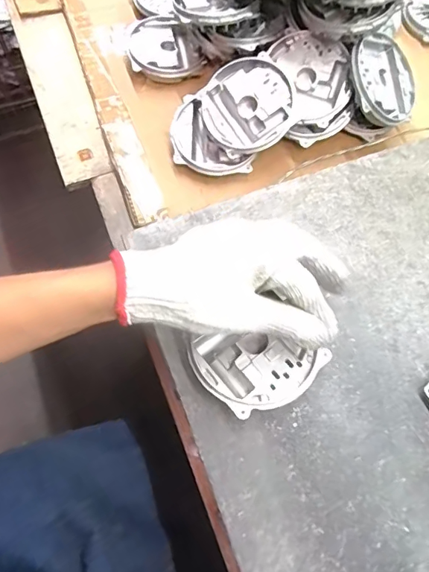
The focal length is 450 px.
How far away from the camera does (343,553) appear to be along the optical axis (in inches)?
13.19

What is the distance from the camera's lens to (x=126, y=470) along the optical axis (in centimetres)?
49.5

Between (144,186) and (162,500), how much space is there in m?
0.37

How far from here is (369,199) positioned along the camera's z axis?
467 mm

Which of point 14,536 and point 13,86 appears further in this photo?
point 13,86

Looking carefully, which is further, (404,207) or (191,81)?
(191,81)

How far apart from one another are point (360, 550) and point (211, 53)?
22.93 inches

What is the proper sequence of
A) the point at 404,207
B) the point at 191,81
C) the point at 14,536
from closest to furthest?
the point at 14,536, the point at 404,207, the point at 191,81

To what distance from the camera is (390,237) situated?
450 mm

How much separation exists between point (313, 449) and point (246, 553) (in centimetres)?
9.2

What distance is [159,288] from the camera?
1.024 feet

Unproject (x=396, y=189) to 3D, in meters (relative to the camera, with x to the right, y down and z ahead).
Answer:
(0.190, -0.101, 0.473)

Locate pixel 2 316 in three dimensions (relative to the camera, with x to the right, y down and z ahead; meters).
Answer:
(-0.142, 0.020, 0.304)

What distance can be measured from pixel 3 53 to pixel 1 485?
1.22 metres

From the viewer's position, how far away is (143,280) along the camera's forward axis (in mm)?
311

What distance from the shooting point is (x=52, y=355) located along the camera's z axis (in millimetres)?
1208

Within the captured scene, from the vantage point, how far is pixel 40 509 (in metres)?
0.42

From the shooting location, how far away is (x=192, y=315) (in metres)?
0.31

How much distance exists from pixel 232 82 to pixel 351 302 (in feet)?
0.99

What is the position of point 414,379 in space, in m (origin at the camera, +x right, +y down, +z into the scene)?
(0.172, 0.080, 0.389)

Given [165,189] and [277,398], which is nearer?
[277,398]

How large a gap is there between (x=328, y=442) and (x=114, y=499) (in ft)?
0.76

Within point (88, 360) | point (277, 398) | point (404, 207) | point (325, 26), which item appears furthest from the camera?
point (88, 360)
